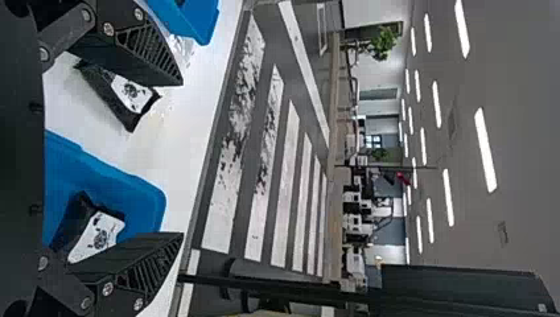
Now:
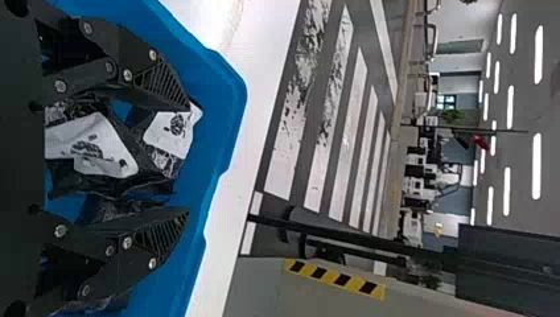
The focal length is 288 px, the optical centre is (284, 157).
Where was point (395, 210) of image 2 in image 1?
[338, 248]
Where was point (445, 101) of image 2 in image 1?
[373, 140]
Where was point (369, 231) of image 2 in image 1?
[313, 273]
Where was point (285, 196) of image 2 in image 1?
[225, 249]
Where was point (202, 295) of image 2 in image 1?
out of view
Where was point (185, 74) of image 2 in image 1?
[109, 192]
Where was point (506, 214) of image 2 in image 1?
[432, 242]
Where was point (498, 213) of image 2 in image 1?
[426, 241]
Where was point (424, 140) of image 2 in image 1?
[357, 178]
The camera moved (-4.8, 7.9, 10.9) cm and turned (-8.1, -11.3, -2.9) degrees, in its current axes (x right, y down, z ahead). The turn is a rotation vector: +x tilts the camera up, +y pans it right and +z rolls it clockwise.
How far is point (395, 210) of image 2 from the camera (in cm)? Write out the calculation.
Same point in image 1: (338, 248)
Lens distortion: small
With the camera's turn undone = (338, 248) rotated by (8.1, 11.3, 2.9) degrees = (393, 213)
Parallax in y = 213 - 210 = 3 px, too small to triangulate
Estimated depth ≈ 707.0 cm
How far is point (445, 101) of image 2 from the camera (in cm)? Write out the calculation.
Same point in image 1: (373, 140)
Lens distortion: small
With the camera's turn undone = (373, 140) rotated by (8.1, 11.3, 2.9) degrees = (445, 102)
Parallax in y = 102 - 101 = 1 px, too small to triangulate
Estimated depth ≈ 1053.9 cm
